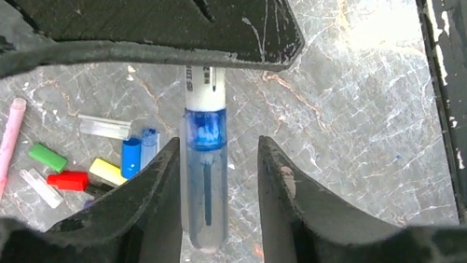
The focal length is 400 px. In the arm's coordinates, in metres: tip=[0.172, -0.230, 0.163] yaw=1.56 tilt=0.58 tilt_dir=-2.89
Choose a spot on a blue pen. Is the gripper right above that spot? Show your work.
Blue pen: at (204, 156)
Spot straight below the gripper: (221, 144)
Offset right in the image: about 0.002 m
Offset up in the image: about 0.012 m (measured parallel to the ground, though from here the point appears below the landing spot)
Image right, in the arm's axes = (cos(yaw), sin(yaw)) = (cos(1.56), sin(1.56)) = (0.011, 1.000)
Image up, in the arm's axes = (-sin(yaw), cos(yaw)) = (-1.000, 0.011)
Move = offset right * image right + offset up * image up = 0.002 * (0.011, 1.000) + 0.012 * (-1.000, 0.011) = (-0.012, 0.002) m
Goal = tip + move = (0.172, -0.230) + (-0.012, 0.002) = (0.160, -0.228) m
Length of the move = sqrt((-0.012)^2 + 0.002^2) = 0.012 m
Lined up (within 0.02 m)? 0.012 < 0.02, so yes
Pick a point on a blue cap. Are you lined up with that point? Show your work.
Blue cap: at (130, 146)
Spot straight below the gripper: (221, 144)
Offset right in the image: about -0.099 m
Offset up in the image: about -0.076 m
Image right, in the arm's axes = (cos(yaw), sin(yaw)) = (cos(1.56), sin(1.56)) = (0.011, 1.000)
Image up, in the arm's axes = (-sin(yaw), cos(yaw)) = (-1.000, 0.011)
Move = offset right * image right + offset up * image up = -0.099 * (0.011, 1.000) + (-0.076) * (-1.000, 0.011) = (0.075, -0.100) m
Goal = tip + move = (0.172, -0.230) + (0.075, -0.100) = (0.247, -0.330) m
Length of the move = sqrt(0.075^2 + (-0.100)^2) = 0.125 m
Lined up (within 0.02 m)? 0.125 >= 0.02, so no
